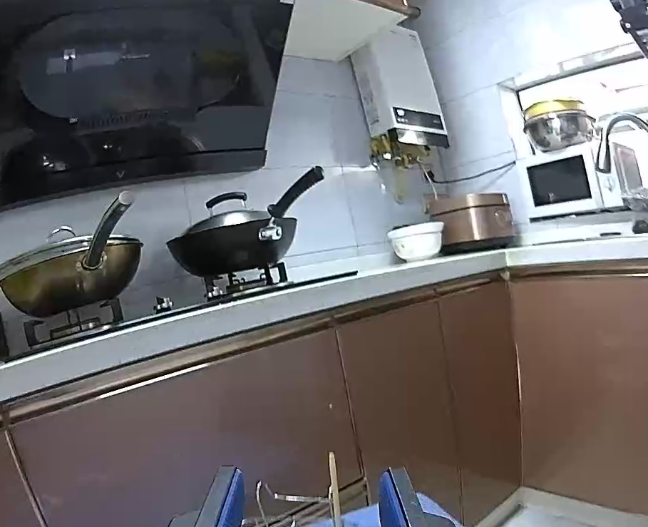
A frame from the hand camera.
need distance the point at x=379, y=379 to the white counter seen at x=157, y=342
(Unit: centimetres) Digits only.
44.1
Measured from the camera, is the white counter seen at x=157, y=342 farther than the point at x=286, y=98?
No.
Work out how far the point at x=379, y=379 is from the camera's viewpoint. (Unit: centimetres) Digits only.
83.7
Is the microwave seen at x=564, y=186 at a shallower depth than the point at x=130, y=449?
No.
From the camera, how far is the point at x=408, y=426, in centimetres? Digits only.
87.4
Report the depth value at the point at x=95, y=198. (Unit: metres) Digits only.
1.088
